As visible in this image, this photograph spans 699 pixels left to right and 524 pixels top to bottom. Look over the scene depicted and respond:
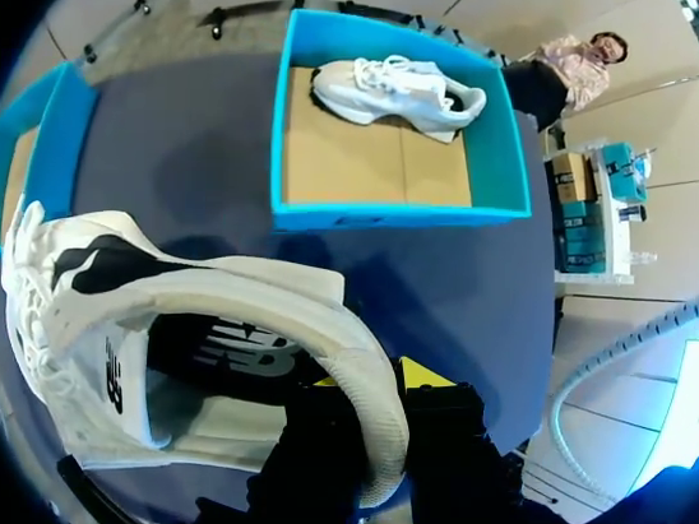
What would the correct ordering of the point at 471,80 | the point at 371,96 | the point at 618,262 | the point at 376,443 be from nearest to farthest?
1. the point at 376,443
2. the point at 371,96
3. the point at 471,80
4. the point at 618,262

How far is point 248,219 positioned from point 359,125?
9.24 inches

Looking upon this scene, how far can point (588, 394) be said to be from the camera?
1.104m

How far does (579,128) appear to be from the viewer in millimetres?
1416

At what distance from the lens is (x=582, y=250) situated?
1063 mm

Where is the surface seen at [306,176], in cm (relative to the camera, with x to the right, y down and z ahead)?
(-6.6, -12.7, 38.6)

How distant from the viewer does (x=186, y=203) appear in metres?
0.341

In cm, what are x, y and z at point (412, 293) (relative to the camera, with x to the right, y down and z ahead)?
(10.5, 5.4, 44.0)

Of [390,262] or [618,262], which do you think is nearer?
[390,262]

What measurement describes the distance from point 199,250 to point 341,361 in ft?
1.163

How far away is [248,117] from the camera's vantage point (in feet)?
1.191

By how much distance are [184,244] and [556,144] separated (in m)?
2.692

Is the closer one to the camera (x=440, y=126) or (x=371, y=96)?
(x=371, y=96)

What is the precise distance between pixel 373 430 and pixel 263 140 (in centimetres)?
41.0

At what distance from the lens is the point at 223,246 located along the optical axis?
1.174 ft

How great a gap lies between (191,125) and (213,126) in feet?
0.133

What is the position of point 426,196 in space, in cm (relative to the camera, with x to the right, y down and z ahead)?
(13.3, -11.4, 44.5)

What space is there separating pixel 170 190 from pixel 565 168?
1.674m

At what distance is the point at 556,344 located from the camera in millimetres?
1526

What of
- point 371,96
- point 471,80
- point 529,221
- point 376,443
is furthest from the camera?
point 529,221

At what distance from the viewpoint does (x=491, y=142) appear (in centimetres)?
40.0

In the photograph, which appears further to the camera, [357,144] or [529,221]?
[529,221]

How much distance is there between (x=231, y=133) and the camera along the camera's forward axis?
357 mm
